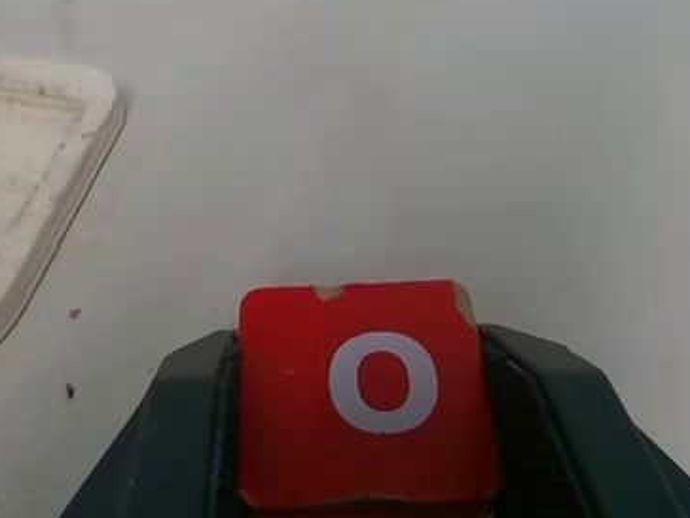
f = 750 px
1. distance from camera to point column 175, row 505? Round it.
Depth: 6 centimeters.
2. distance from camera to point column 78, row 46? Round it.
Depth: 15 centimeters.
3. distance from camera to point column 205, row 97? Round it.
Depth: 14 centimeters.
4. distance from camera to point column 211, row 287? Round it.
Depth: 12 centimeters.
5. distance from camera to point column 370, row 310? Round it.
Depth: 9 centimeters.
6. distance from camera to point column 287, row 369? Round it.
Depth: 9 centimeters.
